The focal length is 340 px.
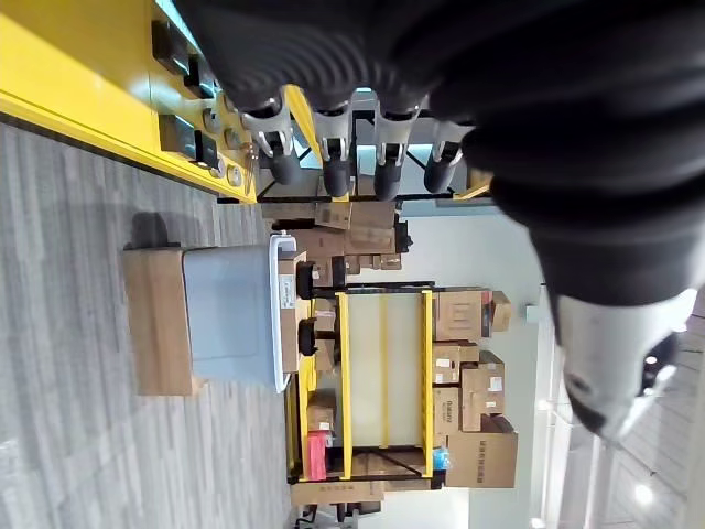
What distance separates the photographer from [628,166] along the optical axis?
101 millimetres

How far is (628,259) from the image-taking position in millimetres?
127

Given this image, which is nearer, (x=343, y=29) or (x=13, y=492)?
(x=343, y=29)

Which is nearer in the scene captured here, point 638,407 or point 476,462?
point 638,407

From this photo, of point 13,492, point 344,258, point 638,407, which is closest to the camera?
point 638,407

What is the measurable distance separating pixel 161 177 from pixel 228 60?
137.9cm

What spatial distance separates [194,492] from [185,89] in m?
1.514

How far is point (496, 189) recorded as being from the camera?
14.5 cm

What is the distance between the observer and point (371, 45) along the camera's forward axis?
0.245 ft

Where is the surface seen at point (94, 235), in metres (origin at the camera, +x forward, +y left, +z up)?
(0.923, 0.719, 0.137)

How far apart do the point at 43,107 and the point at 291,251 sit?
2.583 feet

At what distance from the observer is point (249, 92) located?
11.2cm

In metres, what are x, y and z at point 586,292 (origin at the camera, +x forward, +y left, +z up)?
(0.151, -0.100, -0.003)

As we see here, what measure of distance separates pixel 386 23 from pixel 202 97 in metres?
1.280

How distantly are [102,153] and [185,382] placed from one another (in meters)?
0.728

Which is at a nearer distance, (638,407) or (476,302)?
(638,407)

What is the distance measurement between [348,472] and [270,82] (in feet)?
11.018

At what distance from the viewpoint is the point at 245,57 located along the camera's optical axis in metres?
0.096

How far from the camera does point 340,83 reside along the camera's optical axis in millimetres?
96

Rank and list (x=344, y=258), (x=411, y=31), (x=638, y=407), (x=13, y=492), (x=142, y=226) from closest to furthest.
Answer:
1. (x=411, y=31)
2. (x=638, y=407)
3. (x=13, y=492)
4. (x=142, y=226)
5. (x=344, y=258)

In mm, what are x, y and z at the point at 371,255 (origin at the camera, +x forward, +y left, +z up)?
(2837, -99, 255)

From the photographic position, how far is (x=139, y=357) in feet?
3.602

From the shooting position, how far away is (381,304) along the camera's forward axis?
314.0 cm
